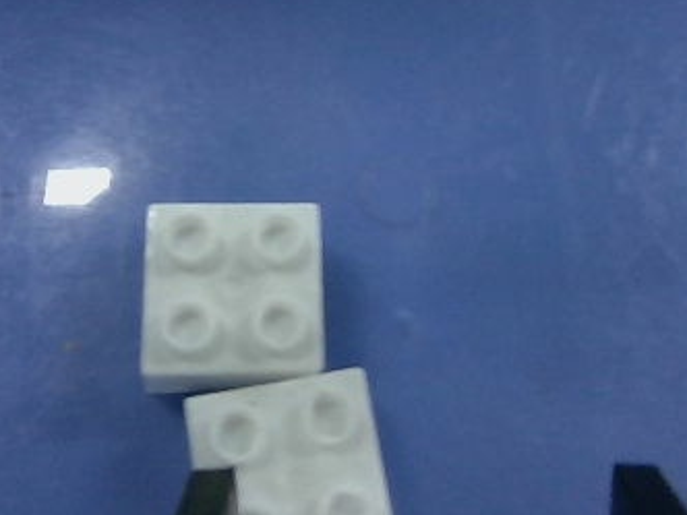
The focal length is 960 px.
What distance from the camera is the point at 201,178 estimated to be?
20.2 cm

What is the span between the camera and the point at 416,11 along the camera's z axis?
21.9 cm

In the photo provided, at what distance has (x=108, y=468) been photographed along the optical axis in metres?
0.185

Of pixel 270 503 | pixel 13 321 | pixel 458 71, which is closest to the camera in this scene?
pixel 270 503

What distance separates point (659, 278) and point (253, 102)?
3.79 inches

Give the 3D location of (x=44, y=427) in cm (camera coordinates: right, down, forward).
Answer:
(-5.6, 3.2, 18.5)

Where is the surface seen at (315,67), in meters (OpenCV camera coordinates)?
(-0.006, -0.043, 0.212)

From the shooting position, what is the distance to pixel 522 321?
0.202 m

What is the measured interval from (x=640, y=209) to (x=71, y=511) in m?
0.133

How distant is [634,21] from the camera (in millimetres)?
226

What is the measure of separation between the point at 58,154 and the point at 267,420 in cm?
7.4

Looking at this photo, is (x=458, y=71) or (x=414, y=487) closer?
(x=414, y=487)

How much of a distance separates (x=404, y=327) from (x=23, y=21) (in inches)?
4.19

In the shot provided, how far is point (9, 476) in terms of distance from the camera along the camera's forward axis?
18.2cm

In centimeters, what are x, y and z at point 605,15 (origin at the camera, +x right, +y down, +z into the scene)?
(6.3, -5.8, 22.5)

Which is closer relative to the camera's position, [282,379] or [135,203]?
[282,379]

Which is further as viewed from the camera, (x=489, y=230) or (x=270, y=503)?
(x=489, y=230)

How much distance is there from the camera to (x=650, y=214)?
21.2cm

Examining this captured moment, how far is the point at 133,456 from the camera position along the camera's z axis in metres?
0.186

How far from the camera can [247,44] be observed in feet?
0.696

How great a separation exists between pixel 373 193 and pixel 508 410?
0.053 m

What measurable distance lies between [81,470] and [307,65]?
96mm

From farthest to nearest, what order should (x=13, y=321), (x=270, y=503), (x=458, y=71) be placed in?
(x=458, y=71)
(x=13, y=321)
(x=270, y=503)
